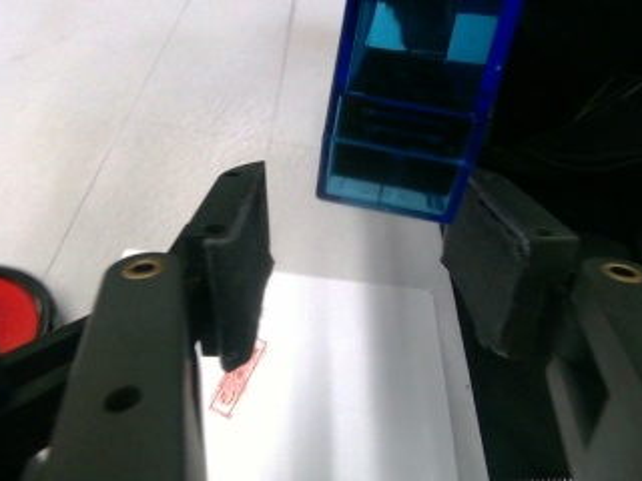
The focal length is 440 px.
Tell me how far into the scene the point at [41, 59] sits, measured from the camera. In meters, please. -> 0.299 meters
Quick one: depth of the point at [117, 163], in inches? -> 9.9 inches
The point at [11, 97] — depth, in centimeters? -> 27.1 centimeters
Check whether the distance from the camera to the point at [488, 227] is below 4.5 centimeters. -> Nope
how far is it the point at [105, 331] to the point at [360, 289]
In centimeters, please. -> 16.8 centimeters
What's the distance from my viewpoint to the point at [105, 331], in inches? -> 2.5 inches
